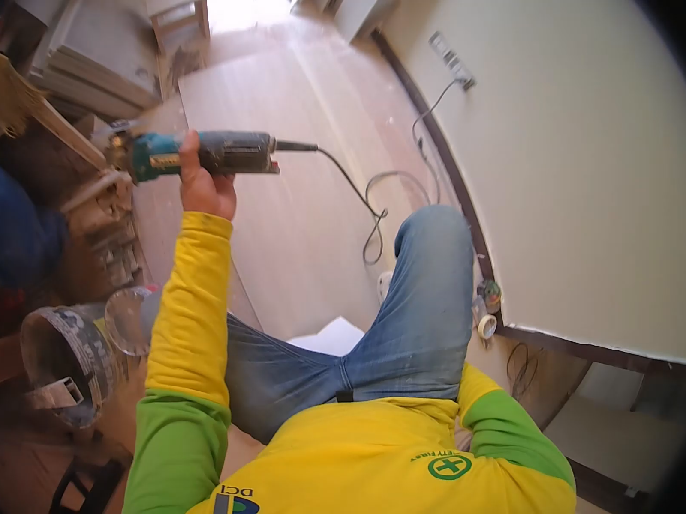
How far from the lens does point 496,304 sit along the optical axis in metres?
0.942

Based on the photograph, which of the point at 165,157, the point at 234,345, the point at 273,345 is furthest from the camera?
the point at 273,345

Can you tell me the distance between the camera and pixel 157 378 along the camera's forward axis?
23.0 cm

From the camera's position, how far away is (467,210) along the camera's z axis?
933 mm

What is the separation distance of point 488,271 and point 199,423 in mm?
1026

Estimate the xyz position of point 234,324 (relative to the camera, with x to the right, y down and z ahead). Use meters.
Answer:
(-0.164, 0.103, 0.373)

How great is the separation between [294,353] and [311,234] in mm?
430

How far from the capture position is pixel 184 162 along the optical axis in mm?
263

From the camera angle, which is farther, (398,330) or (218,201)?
(398,330)

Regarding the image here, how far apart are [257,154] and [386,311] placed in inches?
12.48

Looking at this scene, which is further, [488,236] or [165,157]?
[488,236]

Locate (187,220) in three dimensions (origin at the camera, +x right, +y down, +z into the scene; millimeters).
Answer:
(-182, -43, 272)

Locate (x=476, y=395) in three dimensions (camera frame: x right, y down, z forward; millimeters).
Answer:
(240, 241, 377)

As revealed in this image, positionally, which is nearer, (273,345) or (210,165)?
(210,165)

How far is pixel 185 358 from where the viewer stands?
243mm

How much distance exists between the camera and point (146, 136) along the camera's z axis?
25.5 centimetres

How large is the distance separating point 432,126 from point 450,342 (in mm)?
836

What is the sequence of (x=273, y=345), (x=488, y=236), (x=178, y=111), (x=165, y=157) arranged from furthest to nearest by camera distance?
1. (x=488, y=236)
2. (x=178, y=111)
3. (x=273, y=345)
4. (x=165, y=157)

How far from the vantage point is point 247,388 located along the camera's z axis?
1.101 feet

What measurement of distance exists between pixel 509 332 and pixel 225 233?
1116 millimetres

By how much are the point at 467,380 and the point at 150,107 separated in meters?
1.189

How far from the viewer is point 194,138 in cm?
26.1

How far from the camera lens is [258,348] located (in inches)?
14.80
